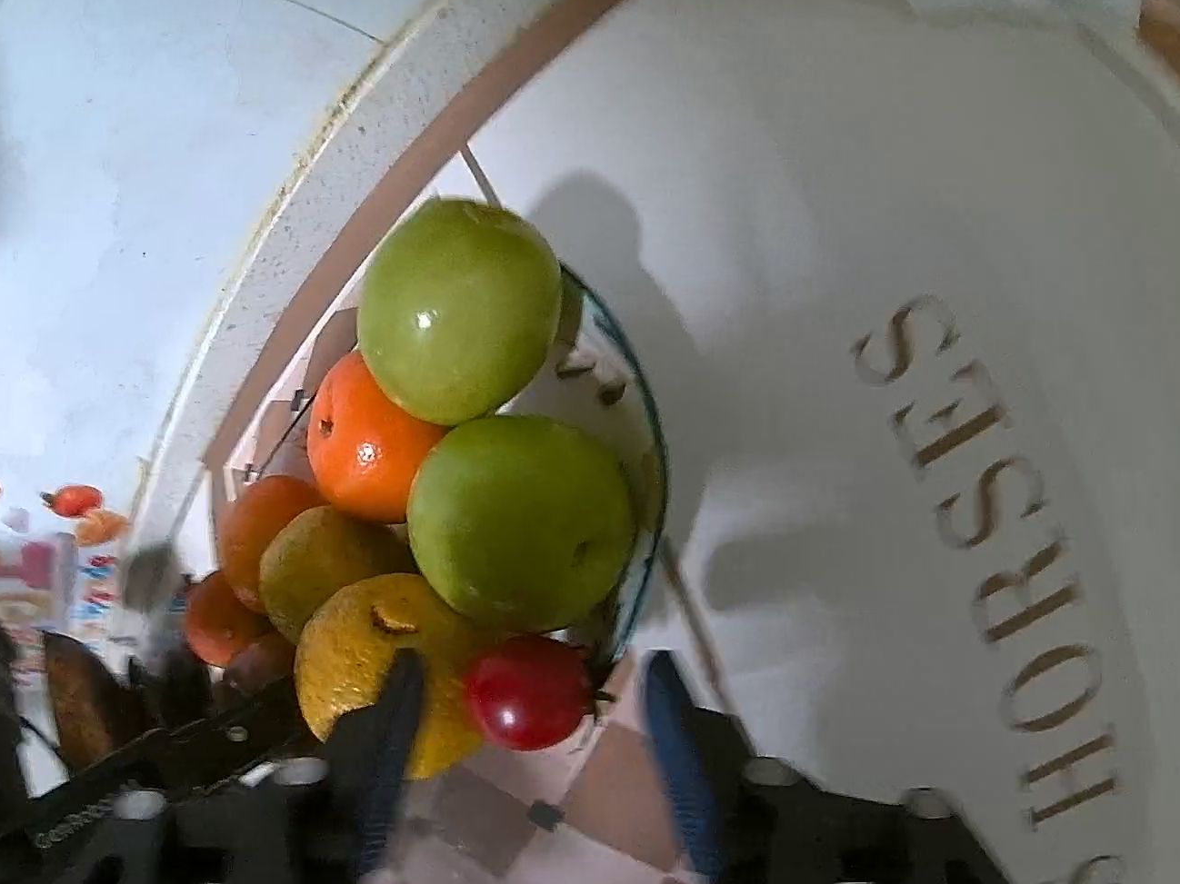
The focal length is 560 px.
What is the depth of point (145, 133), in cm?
16.0
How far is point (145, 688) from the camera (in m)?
0.410
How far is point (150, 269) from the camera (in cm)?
23.2
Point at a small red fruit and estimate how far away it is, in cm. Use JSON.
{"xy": [527, 691], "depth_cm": 12.6}
